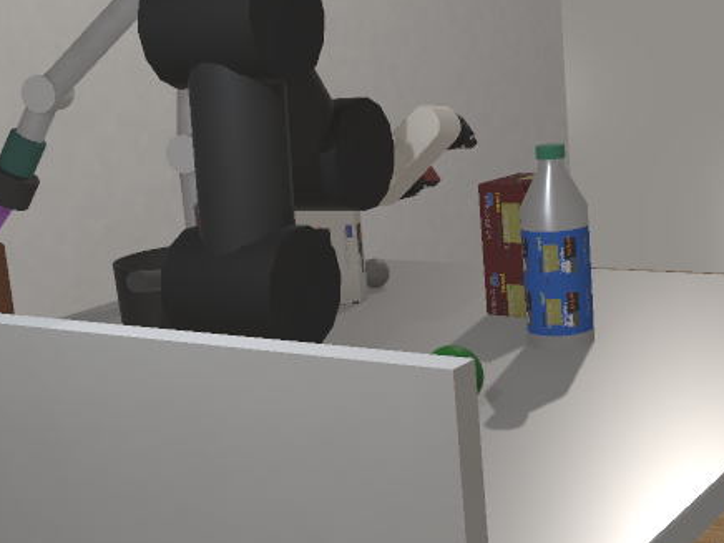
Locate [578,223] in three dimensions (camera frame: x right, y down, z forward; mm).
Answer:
(220, -49, 1277)

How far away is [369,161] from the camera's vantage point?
3.991 ft

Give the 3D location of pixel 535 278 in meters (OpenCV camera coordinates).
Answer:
(0.178, 0.007, 1.292)

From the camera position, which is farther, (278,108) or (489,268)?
(489,268)

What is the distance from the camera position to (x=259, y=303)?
3.433 ft

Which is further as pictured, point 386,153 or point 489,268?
point 489,268

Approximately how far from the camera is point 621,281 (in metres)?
1.589

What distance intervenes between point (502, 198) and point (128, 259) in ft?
1.517

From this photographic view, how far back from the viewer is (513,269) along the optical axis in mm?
1442

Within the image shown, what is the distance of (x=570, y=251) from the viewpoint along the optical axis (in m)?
1.277

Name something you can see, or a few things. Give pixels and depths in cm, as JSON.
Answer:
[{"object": "bottle", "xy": [557, 256], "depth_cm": 127.6}]

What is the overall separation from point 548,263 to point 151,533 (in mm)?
646

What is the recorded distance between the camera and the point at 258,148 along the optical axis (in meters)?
1.063

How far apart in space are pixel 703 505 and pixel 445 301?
27.78 inches

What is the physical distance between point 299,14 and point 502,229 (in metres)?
0.463

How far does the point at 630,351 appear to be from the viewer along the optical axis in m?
1.268

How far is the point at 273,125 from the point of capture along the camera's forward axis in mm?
1069
